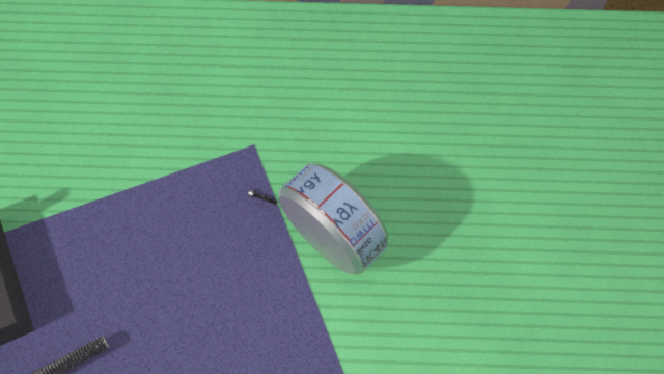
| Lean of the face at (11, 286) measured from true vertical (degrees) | 0 |
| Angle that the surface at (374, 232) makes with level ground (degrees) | 52 |
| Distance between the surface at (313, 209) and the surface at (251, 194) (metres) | 0.103 |
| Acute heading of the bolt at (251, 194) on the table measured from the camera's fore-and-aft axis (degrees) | 69 |
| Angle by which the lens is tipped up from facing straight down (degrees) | 23 |
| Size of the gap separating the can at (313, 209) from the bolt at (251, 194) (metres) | 0.021 |
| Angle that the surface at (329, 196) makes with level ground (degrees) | 3 |
